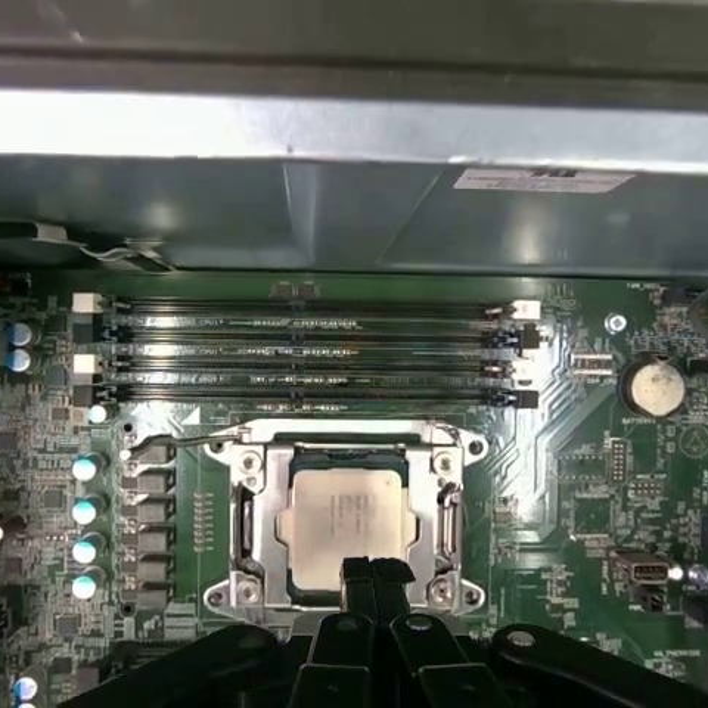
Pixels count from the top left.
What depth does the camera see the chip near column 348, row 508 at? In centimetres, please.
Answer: 20.5 cm.
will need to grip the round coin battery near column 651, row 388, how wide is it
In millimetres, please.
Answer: 23 mm.
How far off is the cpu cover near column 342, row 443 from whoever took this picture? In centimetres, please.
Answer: 21.0 cm.
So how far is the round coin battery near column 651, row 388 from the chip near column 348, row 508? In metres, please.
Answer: 0.118 m.
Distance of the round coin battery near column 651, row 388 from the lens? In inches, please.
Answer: 8.3 in.
